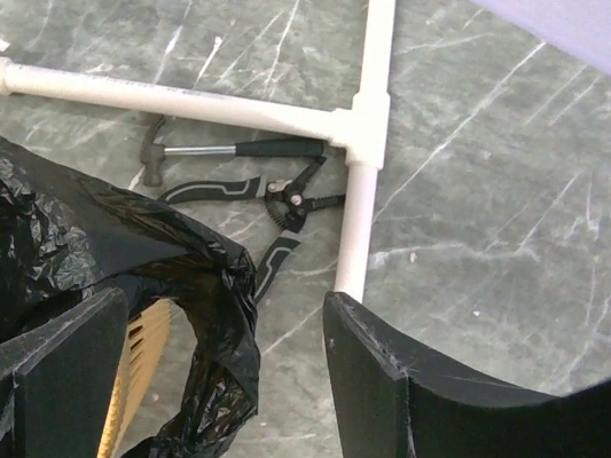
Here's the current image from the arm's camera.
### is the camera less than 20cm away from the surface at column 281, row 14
no

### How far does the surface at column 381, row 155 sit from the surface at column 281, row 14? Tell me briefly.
About 17.3cm.

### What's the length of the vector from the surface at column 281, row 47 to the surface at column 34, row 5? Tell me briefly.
Just about 24.3cm.

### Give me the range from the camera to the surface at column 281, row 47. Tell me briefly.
I'd say 48.3cm.

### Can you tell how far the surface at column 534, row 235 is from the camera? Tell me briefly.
Close to 49.4cm.

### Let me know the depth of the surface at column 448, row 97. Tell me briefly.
Roughly 50.0cm from the viewpoint.

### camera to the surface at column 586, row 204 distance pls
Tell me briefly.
Estimated at 50.6cm.

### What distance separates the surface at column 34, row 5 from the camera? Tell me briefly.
It's roughly 45.4cm from the lens.

